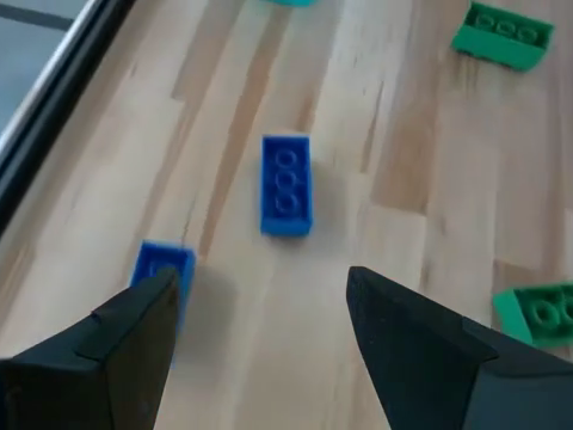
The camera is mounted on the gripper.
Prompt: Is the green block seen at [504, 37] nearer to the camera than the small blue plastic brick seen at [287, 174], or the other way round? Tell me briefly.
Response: Looks like the small blue plastic brick.

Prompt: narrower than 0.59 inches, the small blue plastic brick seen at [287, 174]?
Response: nope

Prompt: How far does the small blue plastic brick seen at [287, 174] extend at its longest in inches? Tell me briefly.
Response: Best guess, 3 inches.

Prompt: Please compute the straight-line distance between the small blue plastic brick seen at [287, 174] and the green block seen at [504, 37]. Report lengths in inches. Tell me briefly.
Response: Straight line: 8 inches.

